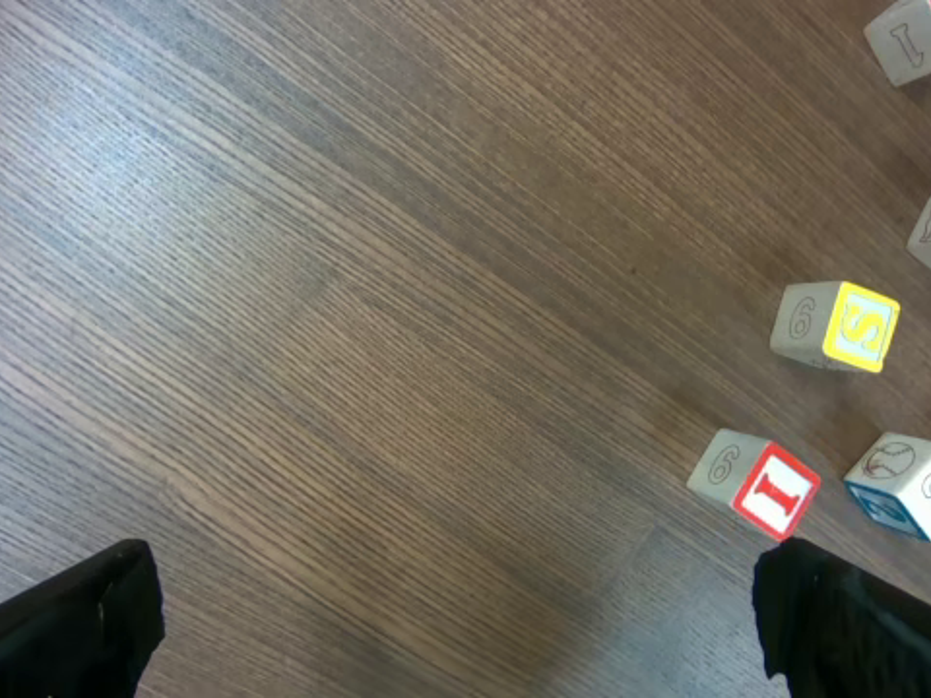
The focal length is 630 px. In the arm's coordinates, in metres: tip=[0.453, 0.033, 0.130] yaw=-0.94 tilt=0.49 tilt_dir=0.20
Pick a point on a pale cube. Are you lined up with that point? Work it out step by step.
Pale cube: at (914, 491)
Spot straight below the gripper: (382, 434)
Error right in the image ≈ 0.211 m
Error up in the image ≈ -0.023 m
Image right, in the arm's axes = (cos(yaw), sin(yaw)) = (cos(-0.94), sin(-0.94)) = (0.590, -0.808)
Image up, in the arm's axes = (-sin(yaw), cos(yaw)) = (0.808, 0.590)
Move = error right × image right + error up × image up = 0.211 × (0.590, -0.808) + (-0.023) × (0.808, 0.590) = (0.106, -0.184) m
Goal = tip + move = (0.453, 0.033) + (0.106, -0.184) = (0.559, -0.151) m
Distance to move = √(0.106² + (-0.184)²) = 0.212 m
Lined up (within 0.02 m)? 0.212 ≥ 0.02, so no
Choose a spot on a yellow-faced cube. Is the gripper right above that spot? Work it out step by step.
Yellow-faced cube: at (836, 322)
Spot straight below the gripper: (382, 434)
Error right in the image ≈ 0.169 m
Error up in the image ≈ 0.044 m
Image right, in the arm's axes = (cos(yaw), sin(yaw)) = (cos(-0.94), sin(-0.94)) = (0.590, -0.808)
Image up, in the arm's axes = (-sin(yaw), cos(yaw)) = (0.808, 0.590)
Move = error right × image right + error up × image up = 0.169 × (0.590, -0.808) + 0.044 × (0.808, 0.590) = (0.135, -0.111) m
Goal = tip + move = (0.453, 0.033) + (0.135, -0.111) = (0.588, -0.078) m
Distance to move = √(0.135² + (-0.111)²) = 0.175 m
Lined up (within 0.02 m)? 0.175 ≥ 0.02, so no
